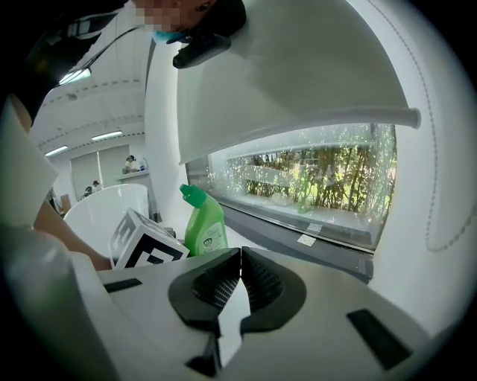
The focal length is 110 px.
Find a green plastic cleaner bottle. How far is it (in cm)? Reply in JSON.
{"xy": [206, 234], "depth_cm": 17.4}
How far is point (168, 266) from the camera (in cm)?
6.2
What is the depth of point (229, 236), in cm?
40.6
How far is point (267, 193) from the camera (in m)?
0.544
